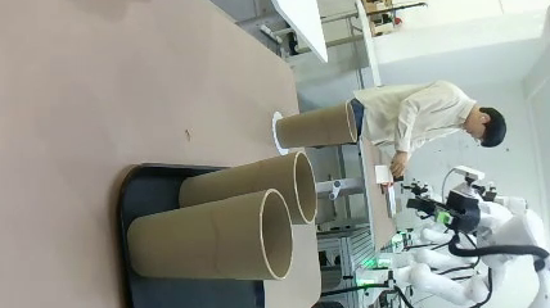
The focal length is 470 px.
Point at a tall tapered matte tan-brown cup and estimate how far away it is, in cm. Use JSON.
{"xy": [237, 238], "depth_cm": 41.0}
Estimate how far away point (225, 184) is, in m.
0.547
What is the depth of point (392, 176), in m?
2.565
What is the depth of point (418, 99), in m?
2.324
